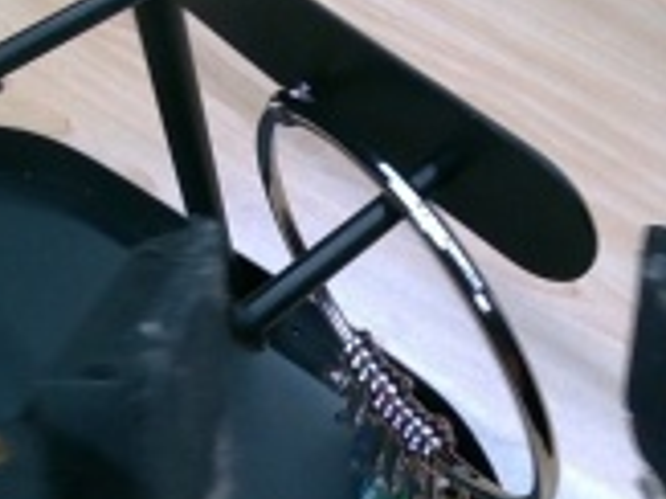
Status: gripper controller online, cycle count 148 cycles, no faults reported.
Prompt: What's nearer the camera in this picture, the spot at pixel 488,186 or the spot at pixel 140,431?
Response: The spot at pixel 140,431.

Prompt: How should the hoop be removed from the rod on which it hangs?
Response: Grasp the rim and slide it off the rod's free end.

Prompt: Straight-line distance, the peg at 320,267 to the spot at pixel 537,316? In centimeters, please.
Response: My estimate is 24.3 centimeters.

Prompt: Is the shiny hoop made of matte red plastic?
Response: No, it appears to be polished, silvery metal.

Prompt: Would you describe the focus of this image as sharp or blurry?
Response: Blurry

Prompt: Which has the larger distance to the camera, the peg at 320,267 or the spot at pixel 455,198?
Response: It would be the spot at pixel 455,198.

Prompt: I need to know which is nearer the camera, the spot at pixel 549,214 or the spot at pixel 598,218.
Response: It's the spot at pixel 549,214.

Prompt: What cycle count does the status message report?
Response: The status message reports a count of 148 cycles.

